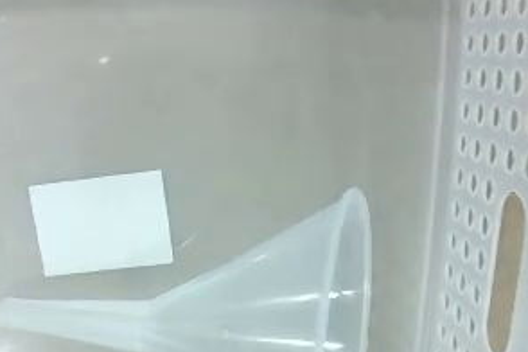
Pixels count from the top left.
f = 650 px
Question: Looking at this photo, what's the depth of the funnel?
A: 240 mm B: 877 mm C: 459 mm D: 126 mm
Answer: A

Question: Give an estimate of the overall length of the white label.
A: 174 mm B: 51 mm C: 323 mm D: 94 mm
Answer: B

Question: Width of the white label please.
A: 35 mm B: 67 mm C: 129 mm D: 248 mm
Answer: A

Question: Tell me the distance from the viewpoint to the white label.
A: 143 mm B: 238 mm C: 51 mm D: 86 mm
Answer: B

